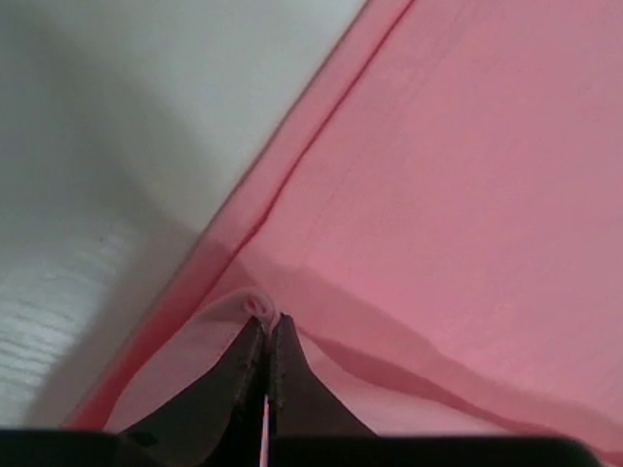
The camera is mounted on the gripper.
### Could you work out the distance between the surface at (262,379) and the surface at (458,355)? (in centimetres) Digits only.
17.0

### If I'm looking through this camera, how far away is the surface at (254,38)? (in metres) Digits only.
0.145

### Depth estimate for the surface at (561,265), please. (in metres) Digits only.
0.277

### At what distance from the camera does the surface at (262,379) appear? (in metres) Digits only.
0.111

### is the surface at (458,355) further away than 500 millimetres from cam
no

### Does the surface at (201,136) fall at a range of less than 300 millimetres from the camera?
yes

